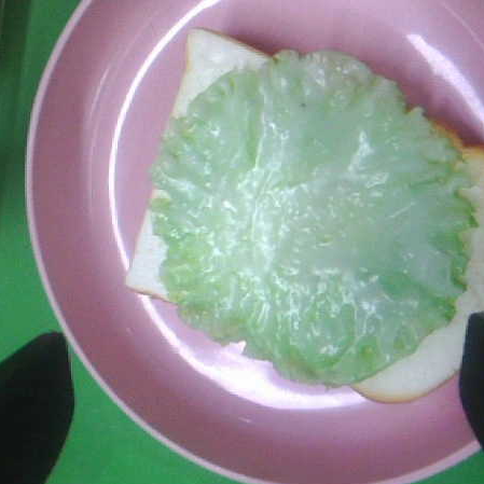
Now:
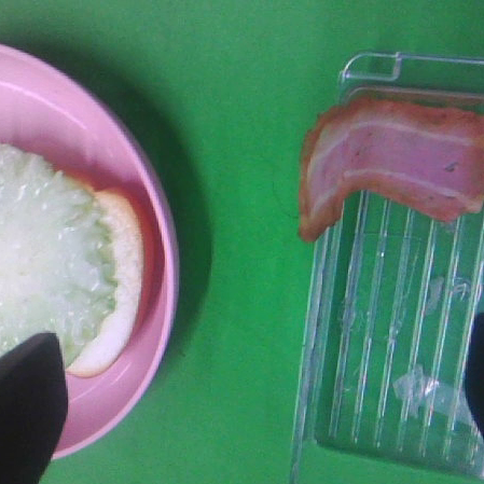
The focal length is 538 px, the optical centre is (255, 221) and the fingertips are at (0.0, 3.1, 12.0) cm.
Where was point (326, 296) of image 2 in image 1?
out of view
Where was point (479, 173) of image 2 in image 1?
out of view
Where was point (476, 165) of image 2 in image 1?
out of view
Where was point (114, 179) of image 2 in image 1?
[477, 136]
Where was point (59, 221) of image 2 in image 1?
[403, 180]
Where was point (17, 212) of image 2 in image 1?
[342, 157]
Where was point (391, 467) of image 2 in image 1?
out of view
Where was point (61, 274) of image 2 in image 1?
[386, 254]
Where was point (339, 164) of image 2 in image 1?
out of view
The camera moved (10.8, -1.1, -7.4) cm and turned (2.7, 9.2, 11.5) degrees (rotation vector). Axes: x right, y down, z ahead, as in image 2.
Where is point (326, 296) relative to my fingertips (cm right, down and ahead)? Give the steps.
In image 1: out of view, so can't triangulate
Estimated depth: about 26.3 cm
Right of the camera = (x - centre x) * depth / focal length = (326 - 255) * 26.3 / 538 = 3.5 cm
Down from the camera = (y - centre y) * depth / focal length = (296 - 221) * 26.3 / 538 = 3.7 cm
From the fingertips = (right, down, depth) - fingertips = (3.5, 3.7, 26.3) - (0.0, 3.1, 12.0) = (3.5, 0.6, 14.3) cm
Is that point where the fingertips would close? no
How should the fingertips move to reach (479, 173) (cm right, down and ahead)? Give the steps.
In image 1: out of view, so can't triangulate
Estimated depth: about 23.8 cm
Right of the camera = (x - centre x) * depth / focal length = (479 - 255) * 23.8 / 538 = 9.9 cm
Down from the camera = (y - centre y) * depth / focal length = (173 - 221) * 23.8 / 538 = -2.1 cm
From the fingertips = (right, down, depth) - fingertips = (9.9, -2.1, 23.8) - (0.0, 3.1, 12.0) = (9.9, -5.2, 11.8) cm
Is that point where the fingertips would close? no
